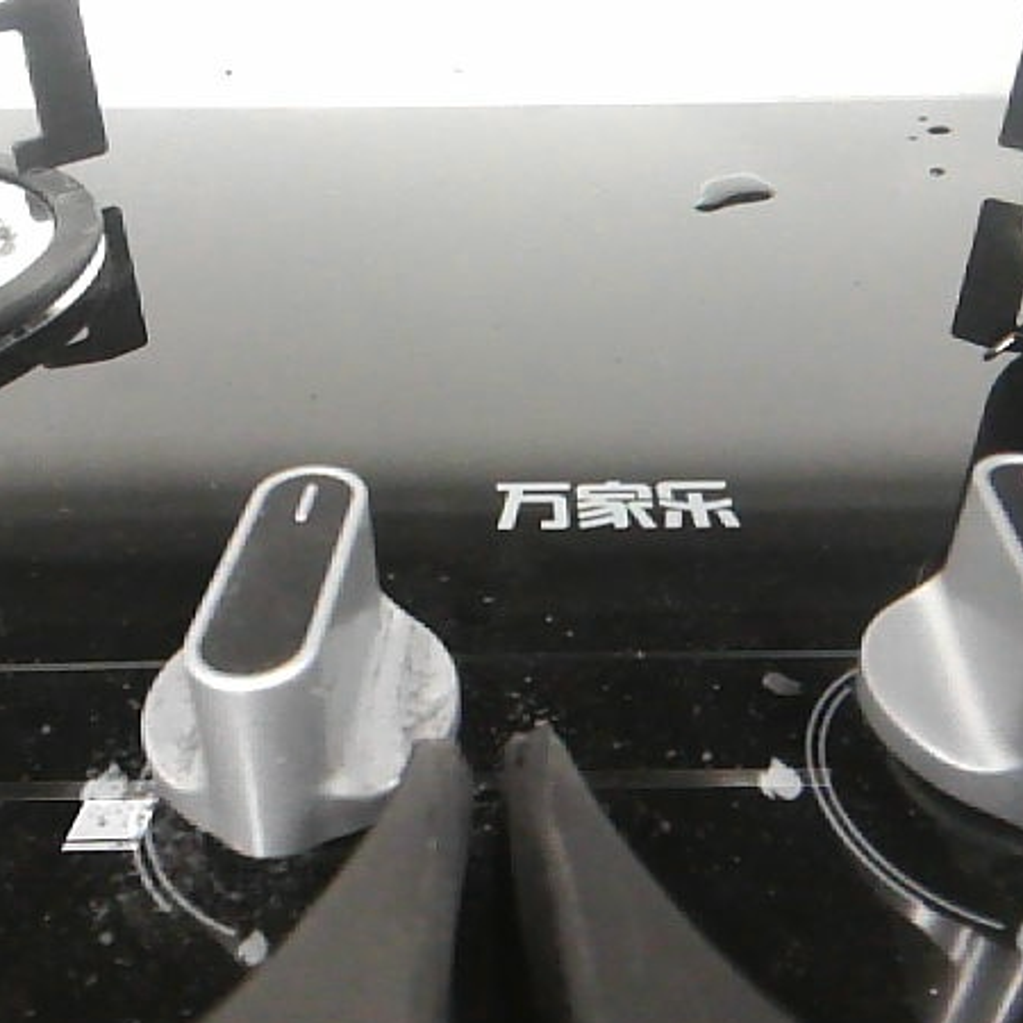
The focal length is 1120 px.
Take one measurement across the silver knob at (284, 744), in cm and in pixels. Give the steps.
Physical span ~ 4.0 cm
Edge pixels: (230, 849), (376, 568)
Apparent span = sqrt((376 - 230)**2 + (849 - 568)**2) = 317 px
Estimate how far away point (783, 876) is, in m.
0.151
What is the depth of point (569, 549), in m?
0.212
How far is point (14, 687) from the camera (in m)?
0.184
